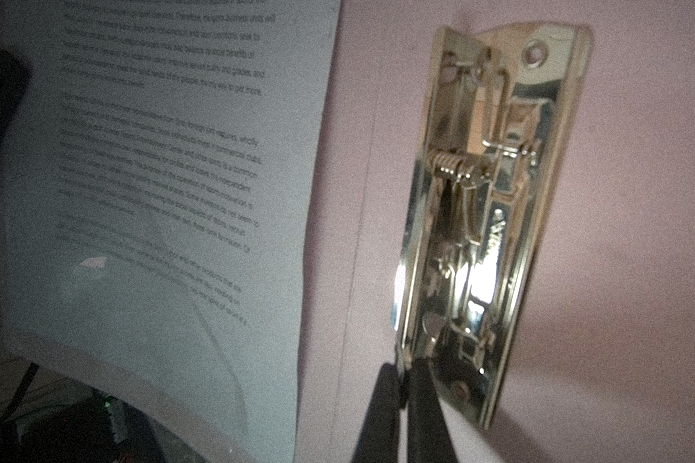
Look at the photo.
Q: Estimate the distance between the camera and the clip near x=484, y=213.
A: 8.0 centimetres
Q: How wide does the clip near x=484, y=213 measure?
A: 3.4 centimetres
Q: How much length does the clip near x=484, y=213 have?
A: 8.4 centimetres
